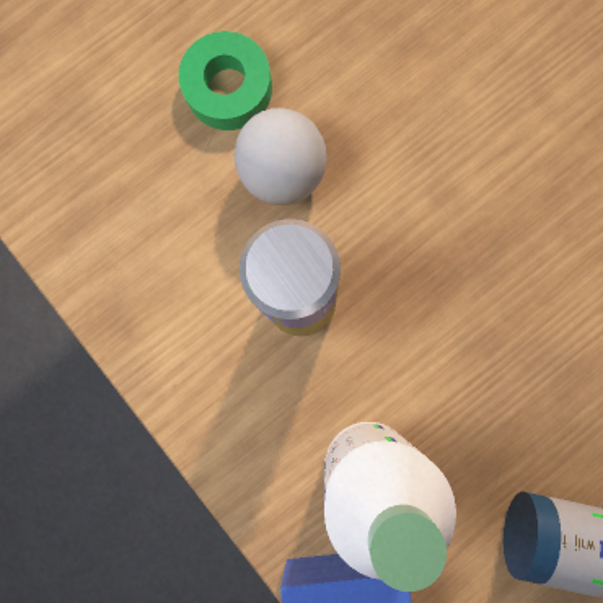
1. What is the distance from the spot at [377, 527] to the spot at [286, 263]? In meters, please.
0.134
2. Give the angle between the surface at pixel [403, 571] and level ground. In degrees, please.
0
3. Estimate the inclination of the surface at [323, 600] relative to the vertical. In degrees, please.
90
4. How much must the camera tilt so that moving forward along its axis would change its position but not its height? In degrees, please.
82
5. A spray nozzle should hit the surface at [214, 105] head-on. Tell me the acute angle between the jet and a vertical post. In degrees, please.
0
